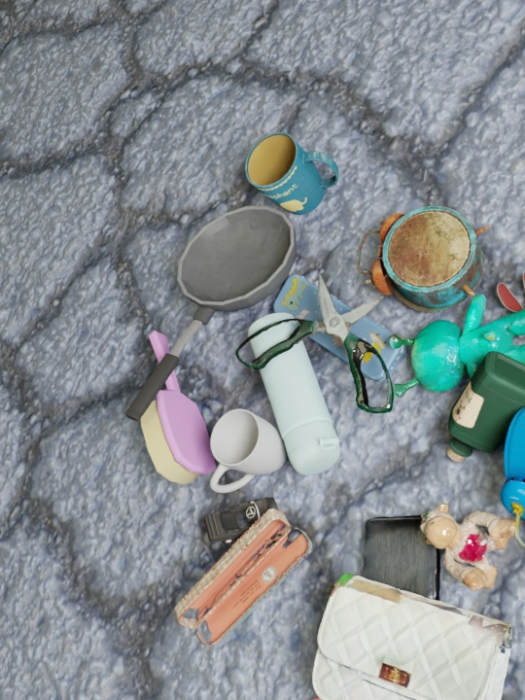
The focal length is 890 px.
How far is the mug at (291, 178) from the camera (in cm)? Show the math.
Edges: (255, 145), (324, 195)
Real size ~ 11.7 cm
Size in the image = sqrt((324 - 255)**2 + (195 - 145)**2) = 85 px
Depth = focal length * real size / size in the image = 890 * 11.7 / 85 = 122.5 cm
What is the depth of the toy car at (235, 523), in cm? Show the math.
Edges: (204, 528), (276, 507)
Real size ~ 9.3 cm
Size in the image = sqrt((276 - 204)**2 + (528 - 507)**2) = 75 px
Depth = focal length * real size / size in the image = 890 * 9.3 / 75 = 110.4 cm
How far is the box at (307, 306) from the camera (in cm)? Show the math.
Edges: (280, 289), (394, 365)
Real size ~ 17.7 cm
Size in the image = sqrt((394 - 280)**2 + (365 - 289)**2) = 137 px
Depth = focal length * real size / size in the image = 890 * 17.7 / 137 = 115.0 cm
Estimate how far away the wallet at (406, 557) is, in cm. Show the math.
Edges: (417, 515), (417, 594)
Real size ~ 8.9 cm
Size in the image = 594 - 515 = 79 px
Depth = focal length * real size / size in the image = 890 * 8.9 / 79 = 100.3 cm
